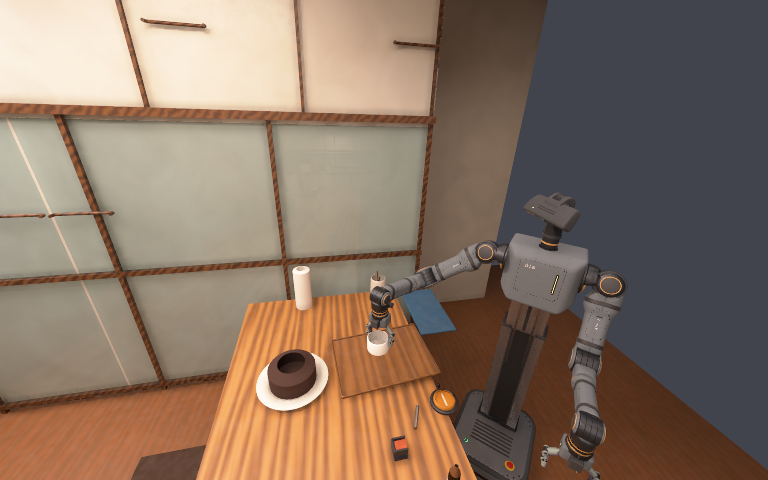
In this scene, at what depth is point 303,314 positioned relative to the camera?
1812 mm

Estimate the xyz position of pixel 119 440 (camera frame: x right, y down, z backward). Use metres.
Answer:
(-1.617, 1.226, -1.812)

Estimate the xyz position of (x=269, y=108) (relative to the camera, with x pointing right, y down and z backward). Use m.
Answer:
(-0.607, -0.697, -1.570)

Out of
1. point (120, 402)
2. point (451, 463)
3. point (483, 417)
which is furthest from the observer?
point (120, 402)

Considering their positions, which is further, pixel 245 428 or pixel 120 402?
pixel 120 402

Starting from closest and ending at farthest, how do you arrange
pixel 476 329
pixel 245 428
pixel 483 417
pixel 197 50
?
pixel 245 428, pixel 197 50, pixel 483 417, pixel 476 329

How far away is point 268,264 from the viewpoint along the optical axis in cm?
190.3

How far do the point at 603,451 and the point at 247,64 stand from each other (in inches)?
119.35

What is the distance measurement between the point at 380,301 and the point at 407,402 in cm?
52.9

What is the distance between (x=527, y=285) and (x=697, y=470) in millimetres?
1876

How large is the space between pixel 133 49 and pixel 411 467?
2.110m

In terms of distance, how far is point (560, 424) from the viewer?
2.007 metres

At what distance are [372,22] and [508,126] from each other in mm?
1530

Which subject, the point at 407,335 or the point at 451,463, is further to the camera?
the point at 407,335

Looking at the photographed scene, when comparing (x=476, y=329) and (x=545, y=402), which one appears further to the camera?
(x=476, y=329)

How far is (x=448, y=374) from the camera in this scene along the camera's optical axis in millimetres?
2347

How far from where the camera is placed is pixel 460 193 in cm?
270.7

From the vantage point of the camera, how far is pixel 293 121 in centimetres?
162.1

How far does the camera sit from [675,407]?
2.156 metres

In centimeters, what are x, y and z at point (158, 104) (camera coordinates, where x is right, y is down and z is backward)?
(-111.0, -66.7, -145.8)

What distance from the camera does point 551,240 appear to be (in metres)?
1.122

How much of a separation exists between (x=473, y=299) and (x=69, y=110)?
3.335 m

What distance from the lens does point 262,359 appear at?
1.489m
